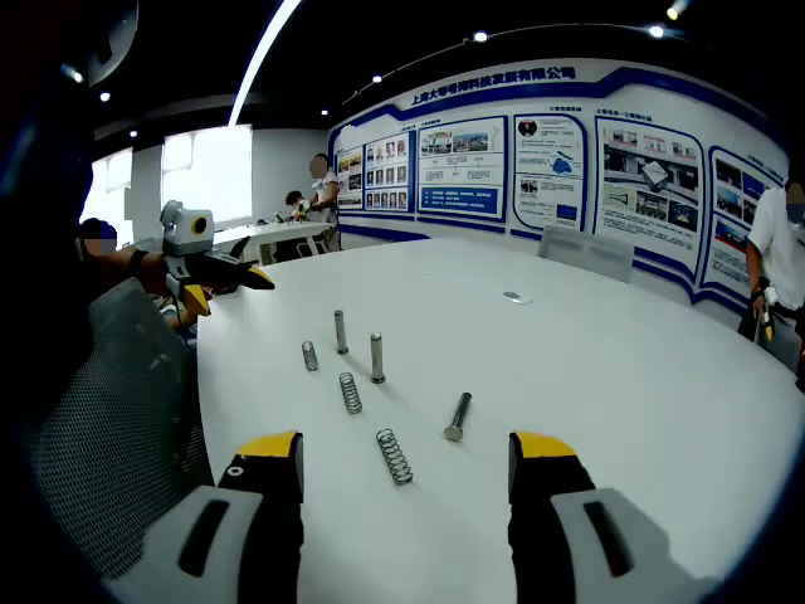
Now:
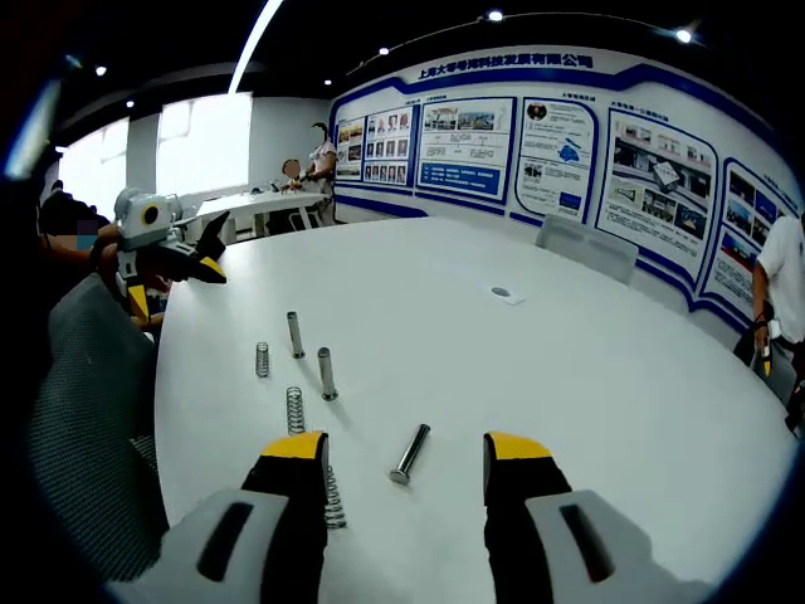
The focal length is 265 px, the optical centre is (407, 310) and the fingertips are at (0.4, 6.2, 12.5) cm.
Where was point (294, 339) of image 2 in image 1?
[340, 336]
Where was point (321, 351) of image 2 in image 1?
[373, 336]
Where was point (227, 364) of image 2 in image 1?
[274, 361]
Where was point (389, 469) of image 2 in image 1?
[442, 429]
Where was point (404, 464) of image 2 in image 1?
[456, 422]
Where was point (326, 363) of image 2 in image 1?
[377, 347]
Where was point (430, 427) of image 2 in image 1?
[471, 395]
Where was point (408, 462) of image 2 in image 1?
[459, 420]
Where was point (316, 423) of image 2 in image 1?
[369, 403]
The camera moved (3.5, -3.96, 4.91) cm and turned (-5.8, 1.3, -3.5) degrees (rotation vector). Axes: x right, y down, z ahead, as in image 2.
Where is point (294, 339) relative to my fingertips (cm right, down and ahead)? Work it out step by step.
Match in image 1: (340, 336)
Lens distortion: too large to triangulate
Estimated depth ≈ 28.4 cm
Right of the camera ≈ -12.9 cm
Down from the camera ≈ 3.3 cm
From the fingertips = (right, down, depth) - fingertips = (-12.9, 3.3, 28.4) - (0.4, 6.2, 12.5) = (-13.3, -2.9, 15.9) cm
Between the fingers? no
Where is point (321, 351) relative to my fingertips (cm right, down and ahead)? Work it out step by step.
Match in image 1: (373, 336)
Lens distortion: too large to triangulate
Estimated depth ≈ 22.3 cm
Right of the camera ≈ -7.6 cm
Down from the camera ≈ 3.6 cm
From the fingertips = (right, down, depth) - fingertips = (-7.6, 3.6, 22.3) - (0.4, 6.2, 12.5) = (-8.0, -2.6, 9.8) cm
Between the fingers? no
